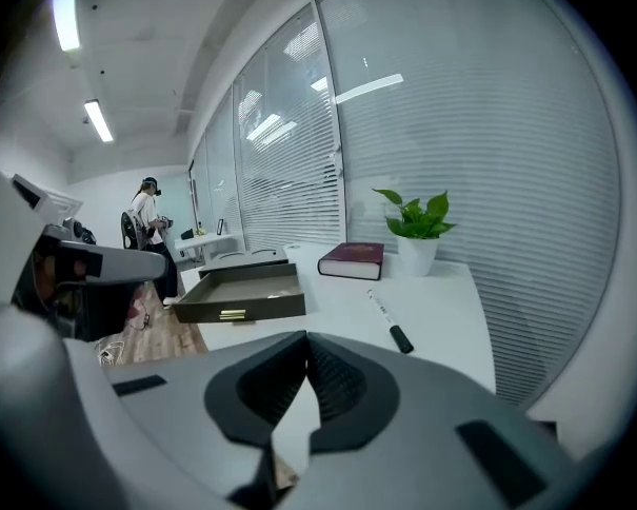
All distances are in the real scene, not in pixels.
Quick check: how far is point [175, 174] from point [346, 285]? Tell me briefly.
It's about 4401 mm.

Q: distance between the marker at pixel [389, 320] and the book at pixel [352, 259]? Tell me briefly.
My estimate is 200 mm.

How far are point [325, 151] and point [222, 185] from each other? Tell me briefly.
roughly 1430 mm

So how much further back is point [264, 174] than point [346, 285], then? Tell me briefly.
Point [264, 174] sits 627 mm further back.

